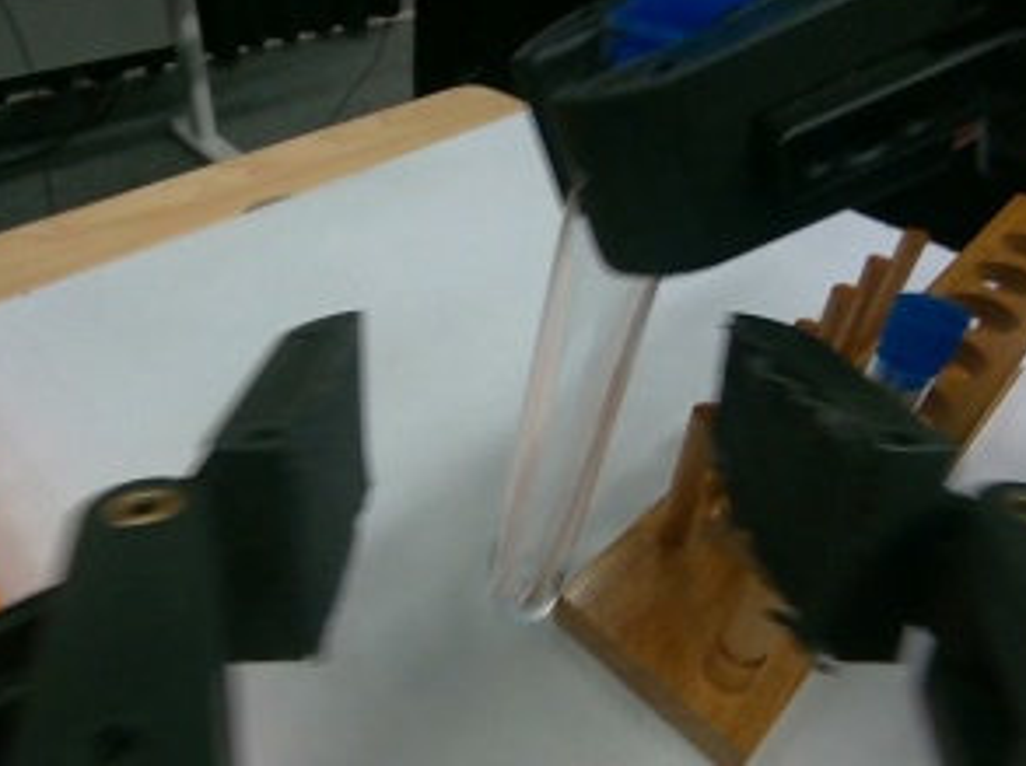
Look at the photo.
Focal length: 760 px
How much distance separates the camera from the blue cap near x=929, y=320? Give it in cm. Digits only.
16.9
Find the true width of the blue cap near x=929, y=320. Give it in cm. Digits only.
1.6
